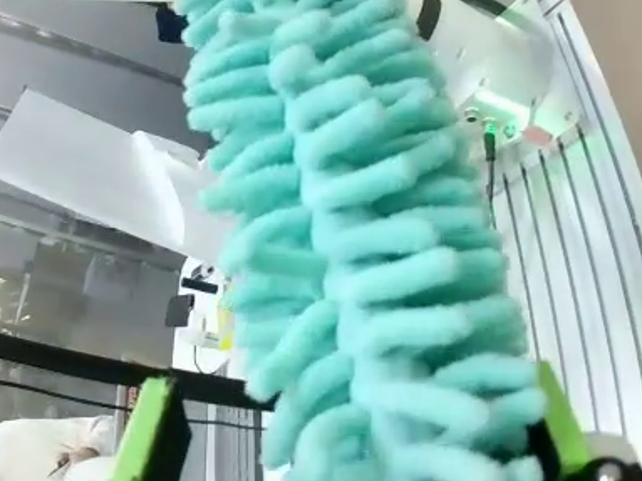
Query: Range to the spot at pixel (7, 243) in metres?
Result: The camera is 2.90 m from the spot at pixel (7, 243).
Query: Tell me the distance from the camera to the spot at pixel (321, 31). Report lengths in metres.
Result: Looks like 0.15 m.
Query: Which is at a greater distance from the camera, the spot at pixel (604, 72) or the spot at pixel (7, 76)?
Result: That's the spot at pixel (7, 76).
